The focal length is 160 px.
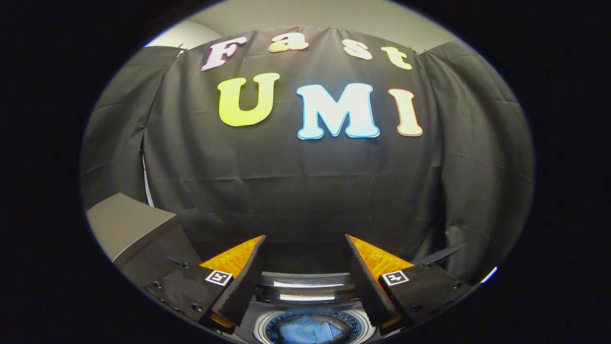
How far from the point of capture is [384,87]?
1.881 ft

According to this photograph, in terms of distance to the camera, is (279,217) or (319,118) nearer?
(319,118)

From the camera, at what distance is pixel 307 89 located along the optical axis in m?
0.587

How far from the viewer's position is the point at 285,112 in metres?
0.618

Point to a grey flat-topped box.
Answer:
[129, 222]

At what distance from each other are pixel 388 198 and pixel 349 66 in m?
0.772

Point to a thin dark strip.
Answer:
[441,255]

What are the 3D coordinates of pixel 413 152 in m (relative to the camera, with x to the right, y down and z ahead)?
(0.495, -0.144, 0.618)

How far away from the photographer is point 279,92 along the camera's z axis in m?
0.602

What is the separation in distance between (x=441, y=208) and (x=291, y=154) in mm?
813

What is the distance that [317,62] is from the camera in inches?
22.24

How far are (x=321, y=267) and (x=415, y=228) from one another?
59.3 centimetres

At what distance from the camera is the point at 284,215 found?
0.696m

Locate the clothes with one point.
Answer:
(305,329)

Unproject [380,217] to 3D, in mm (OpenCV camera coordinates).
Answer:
(342, 216, 680)

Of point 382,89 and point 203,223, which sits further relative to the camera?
point 203,223

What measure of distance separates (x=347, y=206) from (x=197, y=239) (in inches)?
33.93

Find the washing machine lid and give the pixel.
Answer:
(305,286)

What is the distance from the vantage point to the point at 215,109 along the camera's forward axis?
23.37 inches

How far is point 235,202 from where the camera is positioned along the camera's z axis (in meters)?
0.683

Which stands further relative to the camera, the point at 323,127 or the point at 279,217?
the point at 279,217
